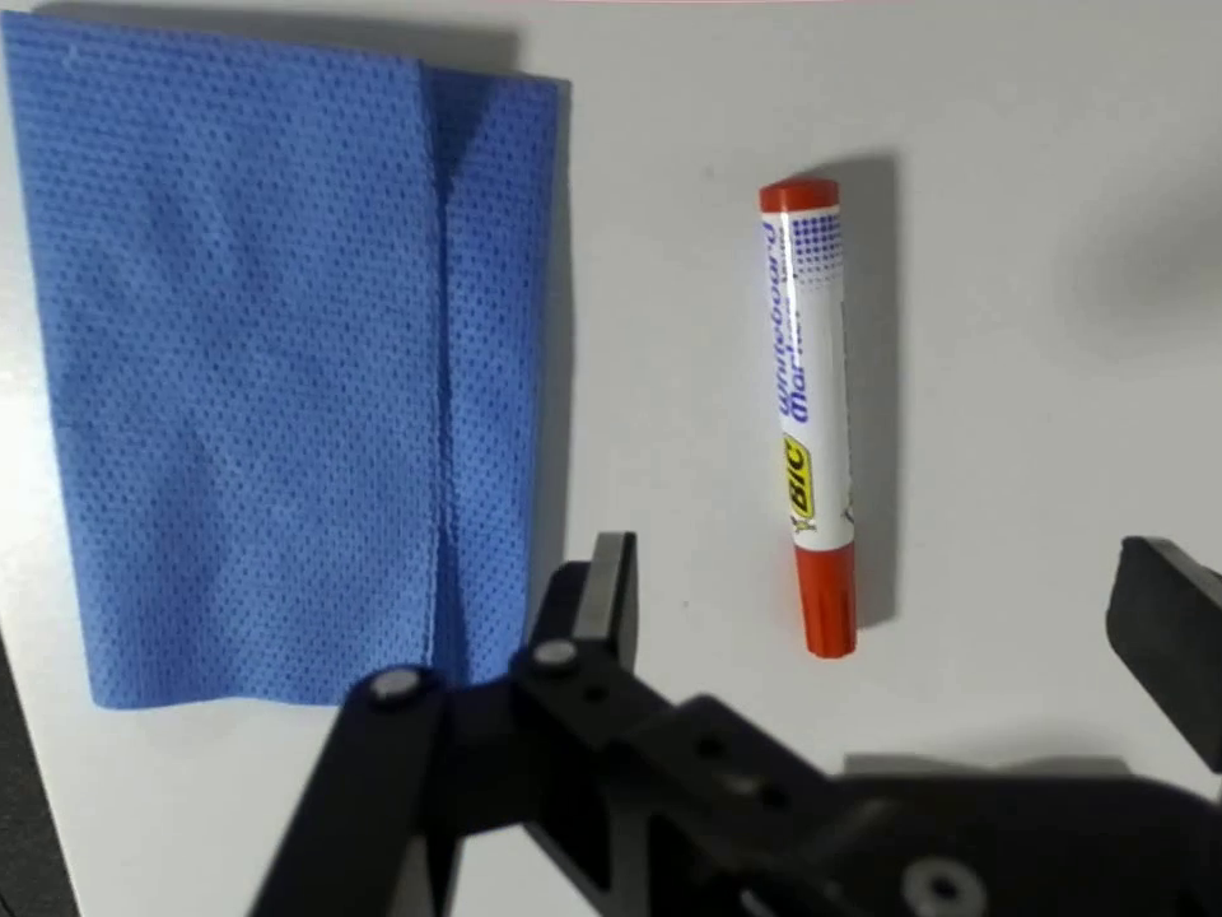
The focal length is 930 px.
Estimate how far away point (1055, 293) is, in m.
0.252
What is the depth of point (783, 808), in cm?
8.6
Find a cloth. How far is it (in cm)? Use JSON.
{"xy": [266, 382], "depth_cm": 24.7}
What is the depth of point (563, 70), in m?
0.231
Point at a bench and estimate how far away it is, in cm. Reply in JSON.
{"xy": [1041, 420], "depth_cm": 26.4}
